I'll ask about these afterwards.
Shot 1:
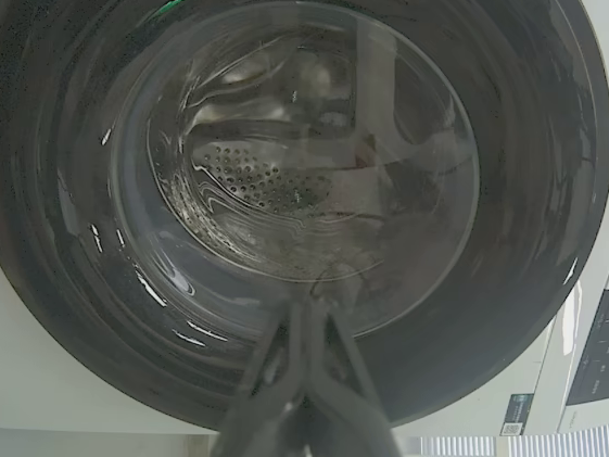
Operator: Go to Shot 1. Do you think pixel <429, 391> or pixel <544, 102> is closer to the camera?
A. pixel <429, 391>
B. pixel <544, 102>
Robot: B.
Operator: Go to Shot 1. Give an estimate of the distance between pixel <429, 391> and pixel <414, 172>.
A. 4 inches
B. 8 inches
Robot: B.
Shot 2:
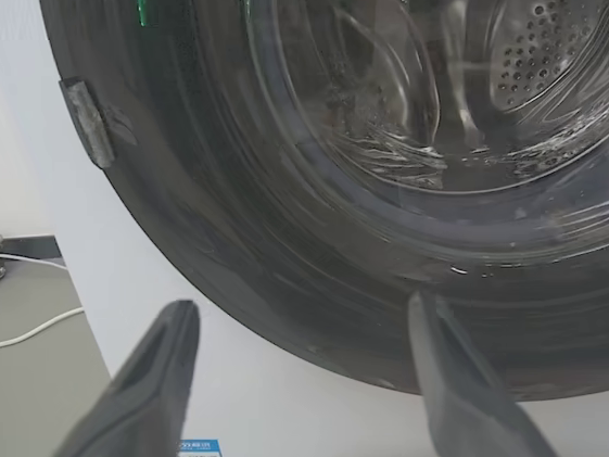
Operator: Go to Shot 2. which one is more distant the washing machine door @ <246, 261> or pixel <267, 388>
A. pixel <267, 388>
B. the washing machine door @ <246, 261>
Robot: A.
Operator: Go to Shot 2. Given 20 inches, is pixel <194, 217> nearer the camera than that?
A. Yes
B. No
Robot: A.
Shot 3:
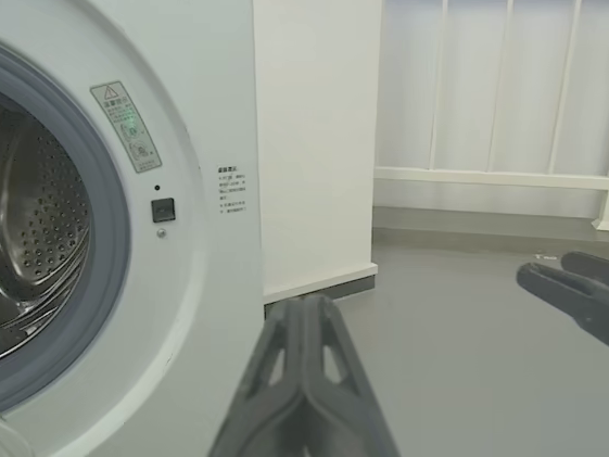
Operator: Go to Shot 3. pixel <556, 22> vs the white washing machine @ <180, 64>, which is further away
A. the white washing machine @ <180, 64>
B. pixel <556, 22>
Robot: B.
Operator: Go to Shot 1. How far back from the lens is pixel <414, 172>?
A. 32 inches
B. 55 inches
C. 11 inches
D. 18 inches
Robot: D.
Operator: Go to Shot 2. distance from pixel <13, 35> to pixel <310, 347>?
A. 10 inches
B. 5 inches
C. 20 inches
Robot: A.
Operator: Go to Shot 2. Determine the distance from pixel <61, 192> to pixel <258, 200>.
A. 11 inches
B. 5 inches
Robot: B.
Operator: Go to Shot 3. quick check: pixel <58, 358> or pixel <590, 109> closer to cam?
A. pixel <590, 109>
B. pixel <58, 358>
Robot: B.
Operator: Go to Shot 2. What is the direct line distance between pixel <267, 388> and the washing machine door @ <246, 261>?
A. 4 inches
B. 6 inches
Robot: B.
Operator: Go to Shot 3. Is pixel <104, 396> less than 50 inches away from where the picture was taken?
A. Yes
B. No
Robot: A.
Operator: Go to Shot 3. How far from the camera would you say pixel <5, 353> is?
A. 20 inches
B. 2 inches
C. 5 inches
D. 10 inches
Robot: A.
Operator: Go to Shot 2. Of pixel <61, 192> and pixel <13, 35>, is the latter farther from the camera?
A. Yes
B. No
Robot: B.
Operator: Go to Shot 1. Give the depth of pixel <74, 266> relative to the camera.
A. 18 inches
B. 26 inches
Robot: A.
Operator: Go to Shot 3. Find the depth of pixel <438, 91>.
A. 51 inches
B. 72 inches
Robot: B.
